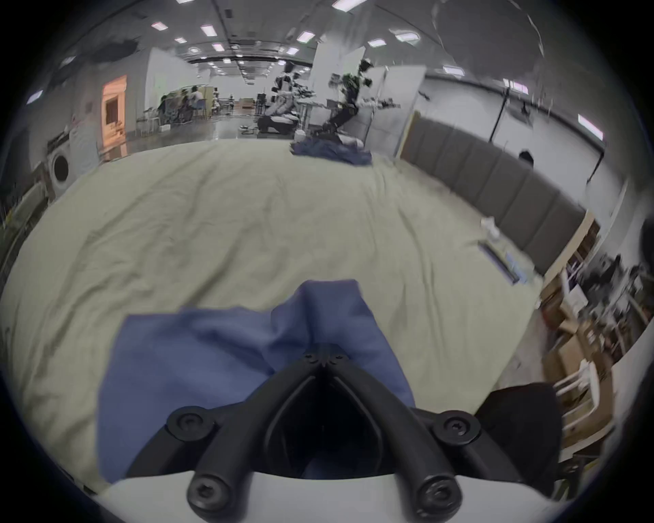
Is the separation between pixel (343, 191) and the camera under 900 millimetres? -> Yes
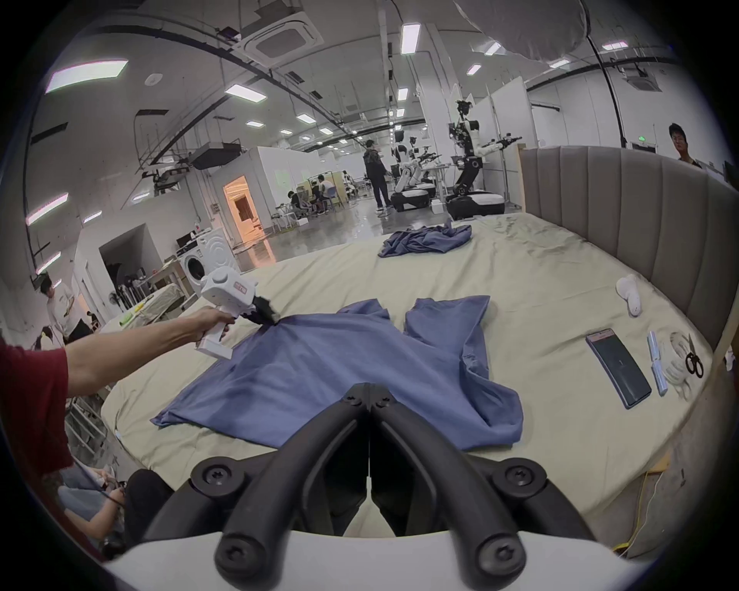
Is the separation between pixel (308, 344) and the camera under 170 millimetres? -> No
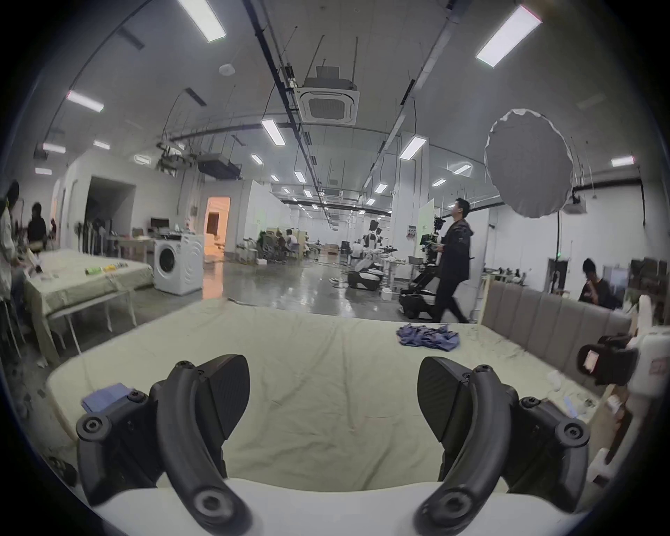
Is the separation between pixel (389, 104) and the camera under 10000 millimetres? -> Yes
